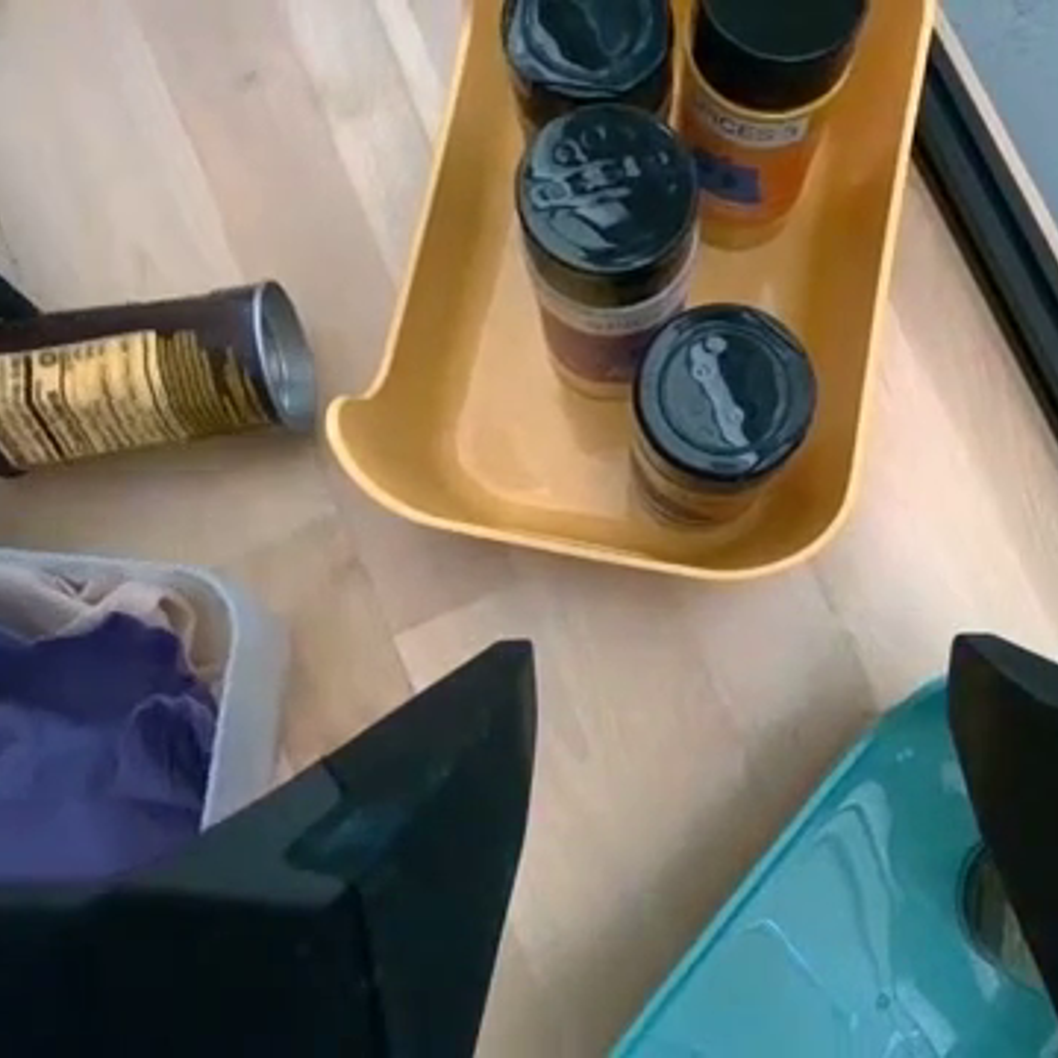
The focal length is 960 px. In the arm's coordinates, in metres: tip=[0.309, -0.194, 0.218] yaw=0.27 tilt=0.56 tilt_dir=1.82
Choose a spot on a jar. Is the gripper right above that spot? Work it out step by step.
Jar: pixel (119, 377)
Where the gripper would land: (661, 712)
Offset right in the image ≈ -0.167 m
Offset up in the image ≈ 0.097 m
Image right, in the arm's axes = (cos(yaw), sin(yaw)) = (cos(0.27), sin(0.27)) = (0.964, 0.267)
Image up, in the arm's axes = (-sin(yaw), cos(yaw)) = (-0.267, 0.964)
Move = offset right × image right + offset up × image up = -0.167 × (0.964, 0.267) + 0.097 × (-0.267, 0.964) = (-0.187, 0.049) m
Target = tip + move = (0.309, -0.194) + (-0.187, 0.049) = (0.122, -0.145) m
Distance to move = √((-0.187)² + 0.049²) = 0.193 m
Lined up (within 0.02 m)? 0.193 ≥ 0.02, so no
